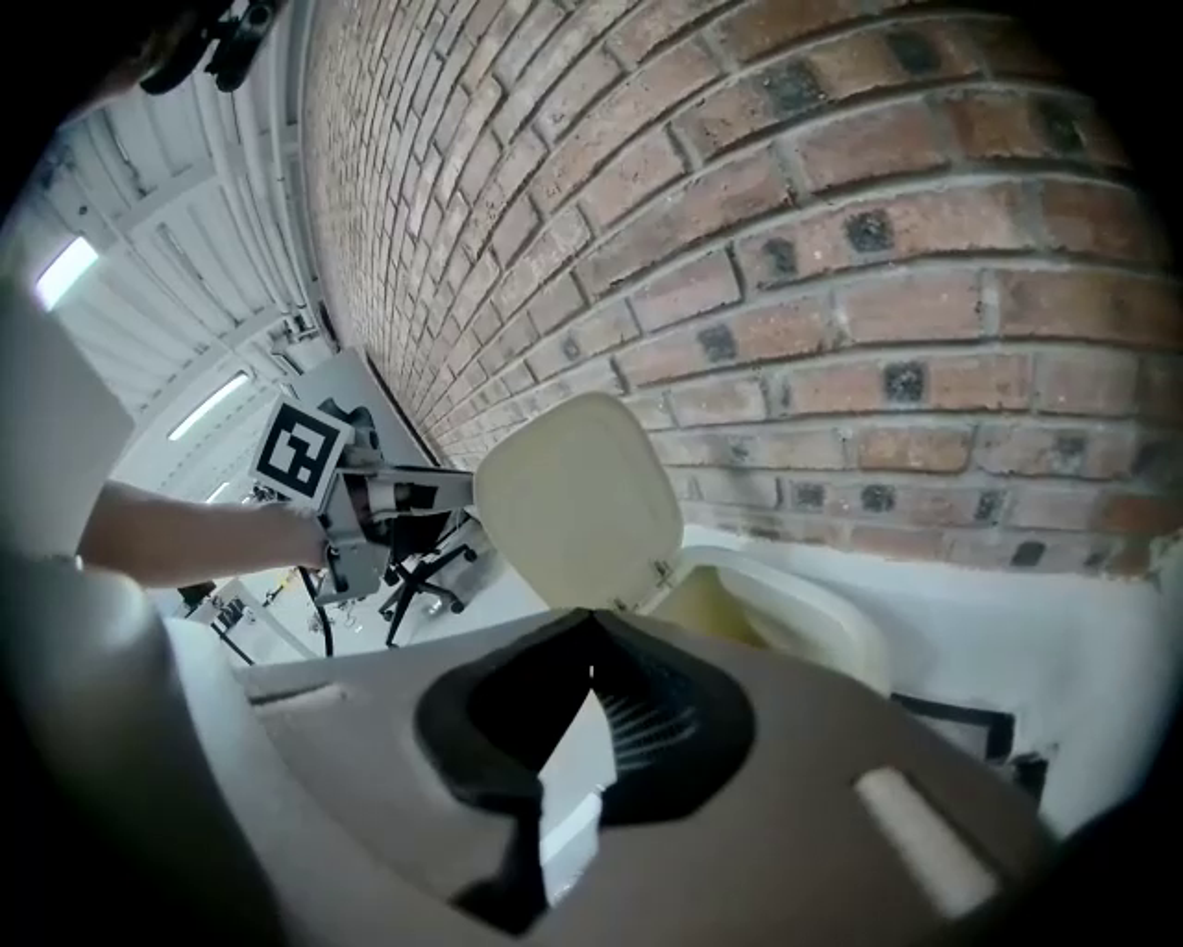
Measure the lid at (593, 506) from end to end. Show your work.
True span ~ 18.3 cm
Edge pixels: (510, 562), (658, 464)
Span in the image = sqrt((658 - 510)**2 + (562 - 464)**2) = 178 px
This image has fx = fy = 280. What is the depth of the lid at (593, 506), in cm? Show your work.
Distance from the camera = focal length * true span / span in the image = 280 * 18.3 / 178 = 28.8 cm
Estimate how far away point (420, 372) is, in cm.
92.3
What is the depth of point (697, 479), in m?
0.38
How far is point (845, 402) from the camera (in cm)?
19.3
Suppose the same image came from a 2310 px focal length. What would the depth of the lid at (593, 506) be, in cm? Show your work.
Distance from the camera = focal length * true span / span in the image = 2310 * 18.3 / 178 = 237.5 cm
